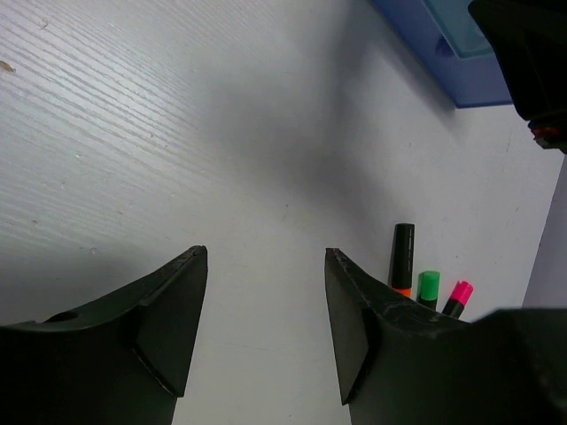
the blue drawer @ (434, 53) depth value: 34.7 centimeters
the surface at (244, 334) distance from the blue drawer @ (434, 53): 32.6 centimeters
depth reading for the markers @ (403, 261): 38.6 centimeters
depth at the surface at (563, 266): 69.5 centimeters
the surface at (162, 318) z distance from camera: 9.4 centimeters
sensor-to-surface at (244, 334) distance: 28.2 centimeters
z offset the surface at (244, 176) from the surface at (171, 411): 15.9 centimeters
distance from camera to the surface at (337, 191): 32.4 centimeters
